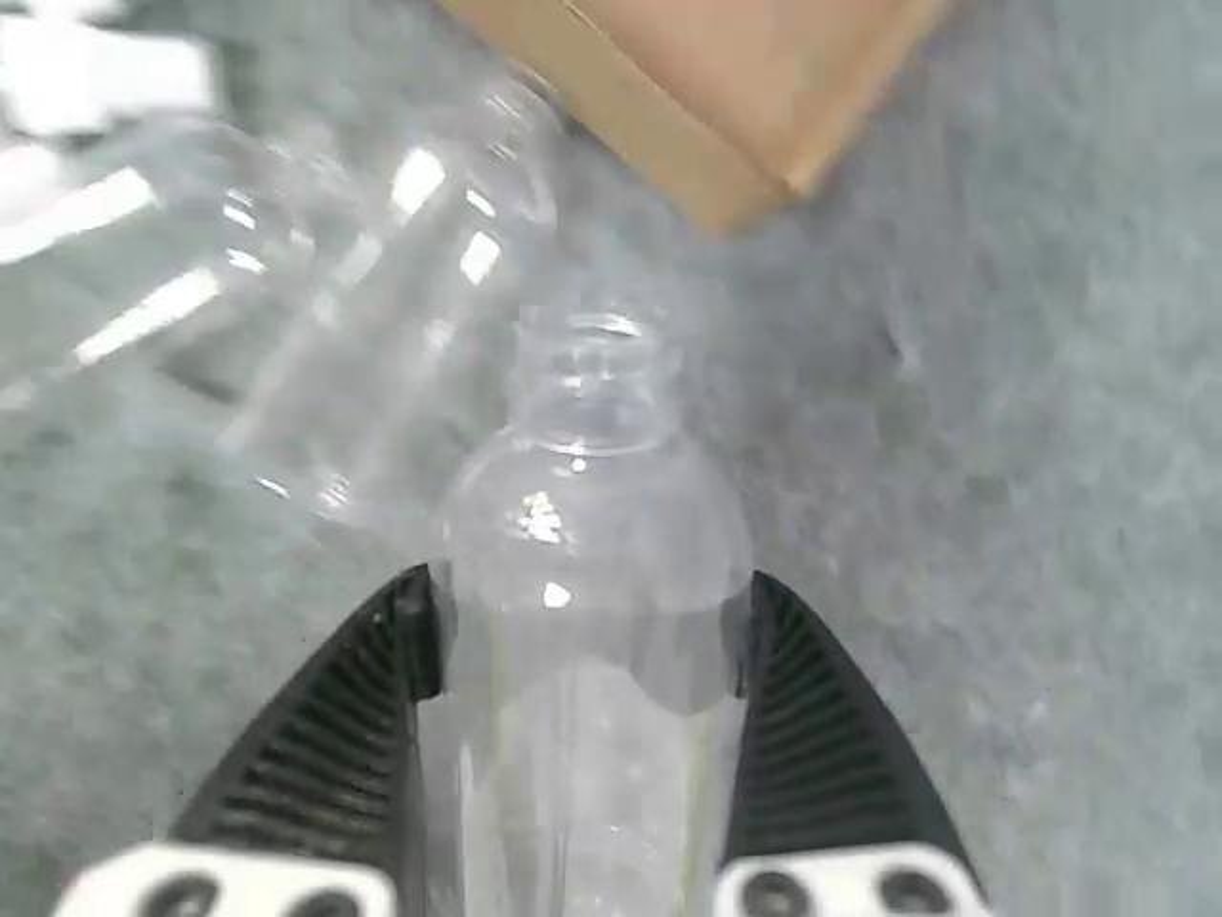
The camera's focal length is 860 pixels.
**distance from camera to the brown cardboard box at (x=732, y=100)? Tell me briefly.**
Approximately 23.1 cm.

**I'm about to grab the bottle at (x=379, y=390). How wide is it? Tell me briefly.**
Roughly 4.8 cm.

**How long is the bottle at (x=379, y=390) please? Tell me briefly.**
Maybe 12.0 cm.

